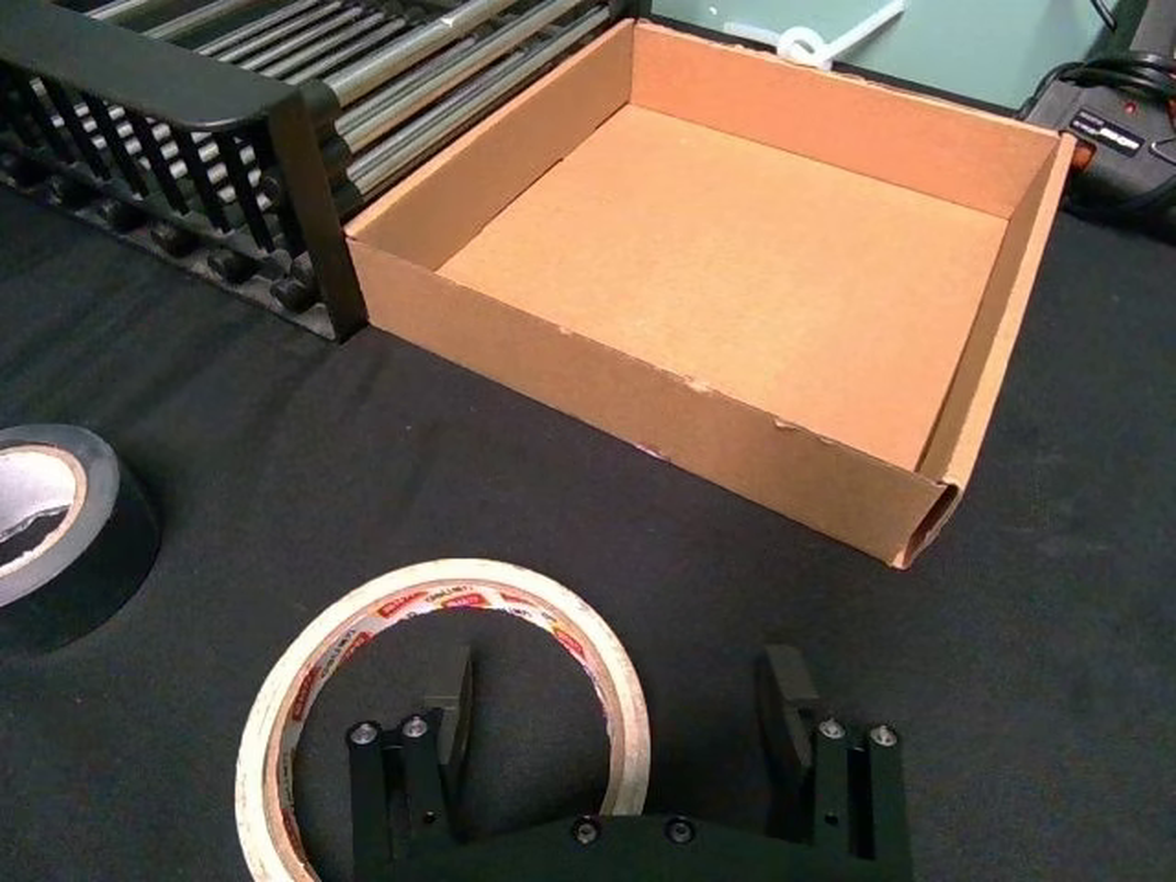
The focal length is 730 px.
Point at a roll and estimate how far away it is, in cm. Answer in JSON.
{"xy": [79, 528], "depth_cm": 18.0}
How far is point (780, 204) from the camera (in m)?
0.312
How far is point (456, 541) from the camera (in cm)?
20.8
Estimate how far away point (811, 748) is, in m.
0.154
